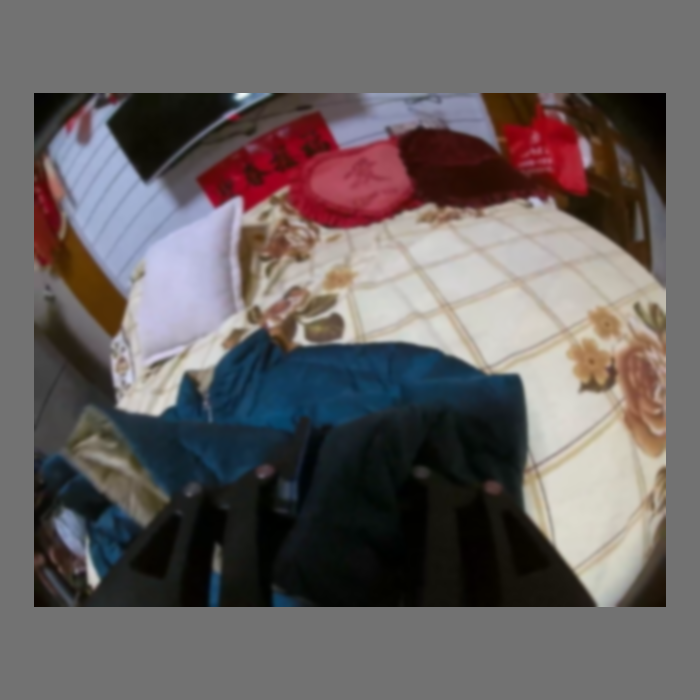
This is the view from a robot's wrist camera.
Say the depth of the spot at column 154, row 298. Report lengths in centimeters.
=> 51.5
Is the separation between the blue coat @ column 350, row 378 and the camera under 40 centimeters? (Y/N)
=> Y
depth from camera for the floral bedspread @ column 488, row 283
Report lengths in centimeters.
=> 24.2
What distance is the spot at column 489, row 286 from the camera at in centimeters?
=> 23.9
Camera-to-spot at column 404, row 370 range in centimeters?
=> 18.5
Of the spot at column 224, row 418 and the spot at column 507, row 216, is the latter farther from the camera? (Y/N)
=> Y
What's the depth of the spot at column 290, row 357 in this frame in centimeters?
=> 24.5
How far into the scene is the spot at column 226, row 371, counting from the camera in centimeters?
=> 24.5
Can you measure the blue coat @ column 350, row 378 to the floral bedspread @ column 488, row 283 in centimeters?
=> 20.8
